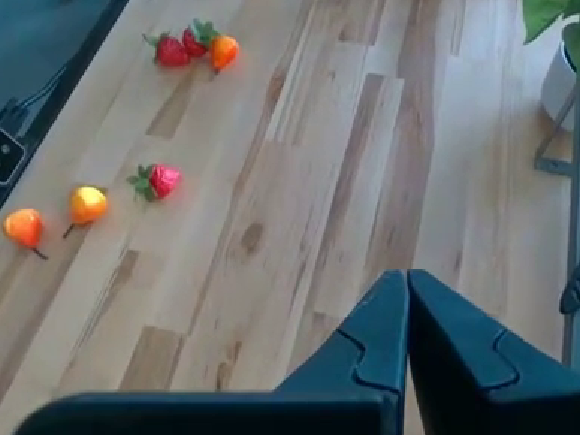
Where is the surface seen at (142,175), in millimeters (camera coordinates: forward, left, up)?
(491, 138, 41)

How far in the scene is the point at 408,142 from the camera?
493 mm

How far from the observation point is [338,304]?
429 mm

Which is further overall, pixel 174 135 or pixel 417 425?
pixel 174 135

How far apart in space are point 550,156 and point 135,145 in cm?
43.2

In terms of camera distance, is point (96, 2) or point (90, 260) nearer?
point (90, 260)

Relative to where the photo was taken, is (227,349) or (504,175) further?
(504,175)

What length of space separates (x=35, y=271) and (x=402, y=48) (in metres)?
0.44

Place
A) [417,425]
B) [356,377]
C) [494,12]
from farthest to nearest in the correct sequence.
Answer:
[494,12] > [417,425] > [356,377]

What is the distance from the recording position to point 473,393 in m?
0.06

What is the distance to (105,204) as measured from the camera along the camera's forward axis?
0.49m

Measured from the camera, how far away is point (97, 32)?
0.61 meters

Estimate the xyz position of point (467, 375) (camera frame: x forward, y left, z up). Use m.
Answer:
(0.061, -0.023, -0.021)

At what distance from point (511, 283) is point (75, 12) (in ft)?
6.20

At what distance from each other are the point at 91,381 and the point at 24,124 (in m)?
0.28

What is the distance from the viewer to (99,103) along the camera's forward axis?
1.834ft

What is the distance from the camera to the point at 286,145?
1.668ft

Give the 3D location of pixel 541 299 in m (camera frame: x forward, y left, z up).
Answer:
(0.405, -0.225, -0.074)

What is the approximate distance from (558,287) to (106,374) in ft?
1.30

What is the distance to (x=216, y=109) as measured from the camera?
0.54 meters

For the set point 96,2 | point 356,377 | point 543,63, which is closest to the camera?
point 356,377

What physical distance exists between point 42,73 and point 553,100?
1.70 meters

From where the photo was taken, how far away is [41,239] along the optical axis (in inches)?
19.46
